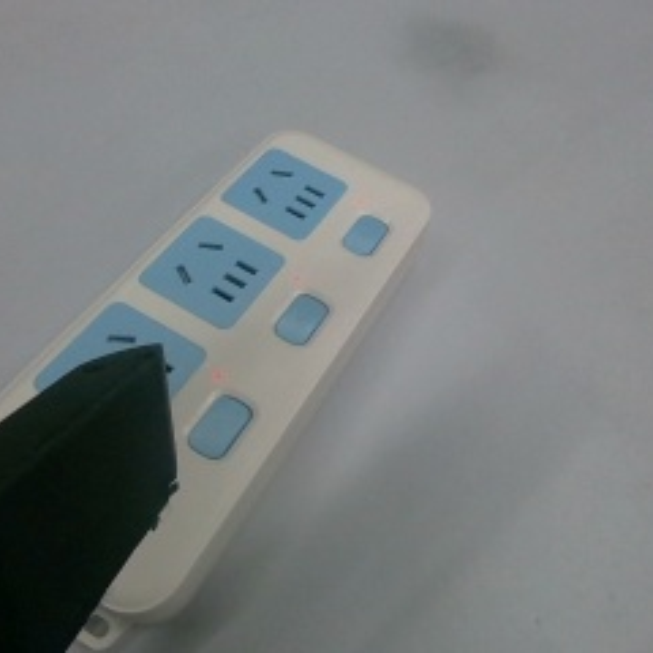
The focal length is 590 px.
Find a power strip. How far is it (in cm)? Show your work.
Position in the image: (259, 287)
Opposite edges: (117, 284), (282, 450)
Span in the image = √((282 − 117)² + (450 − 284)²) = 234 px
True span ≈ 7.3 cm
Distance = focal length × true span ÷ span in the image = 590 × 7.3 ÷ 234 = 18.4 cm
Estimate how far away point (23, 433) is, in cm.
6.5
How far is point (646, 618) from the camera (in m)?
0.189
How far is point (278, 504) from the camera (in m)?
0.188
